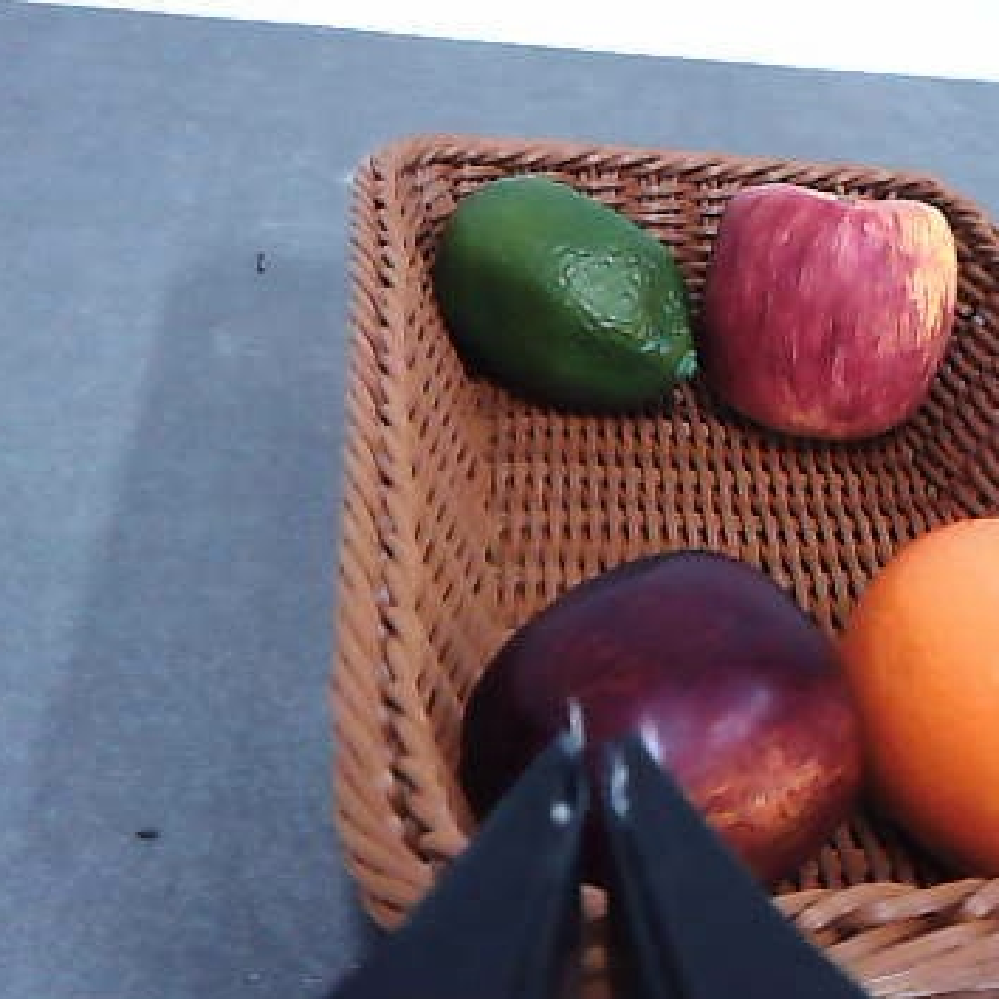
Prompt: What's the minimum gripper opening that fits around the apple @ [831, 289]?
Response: The apple @ [831, 289]: about 67mm.

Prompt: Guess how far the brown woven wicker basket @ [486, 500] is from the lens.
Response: Depth: 332mm.

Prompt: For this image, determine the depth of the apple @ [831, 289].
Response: About 335mm.

